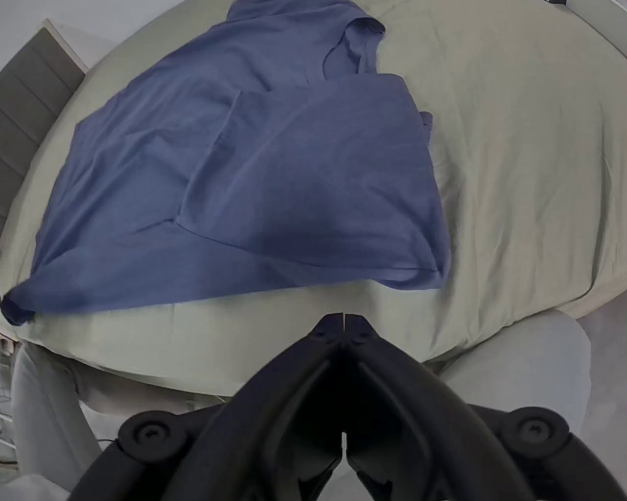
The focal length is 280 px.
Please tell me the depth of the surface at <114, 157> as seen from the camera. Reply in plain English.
Estimated at 31.4 centimetres.

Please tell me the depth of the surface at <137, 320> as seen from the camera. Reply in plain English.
Estimated at 22.8 centimetres.

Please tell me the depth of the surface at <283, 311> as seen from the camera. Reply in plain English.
Estimated at 19.0 centimetres.

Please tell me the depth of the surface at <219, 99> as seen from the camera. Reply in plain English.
Estimated at 28.9 centimetres.

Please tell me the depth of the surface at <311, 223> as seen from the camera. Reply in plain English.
Estimated at 18.0 centimetres.

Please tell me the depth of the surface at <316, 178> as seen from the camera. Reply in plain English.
Estimated at 18.6 centimetres.

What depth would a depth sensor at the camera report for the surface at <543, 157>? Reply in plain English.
Approximately 15.8 centimetres.

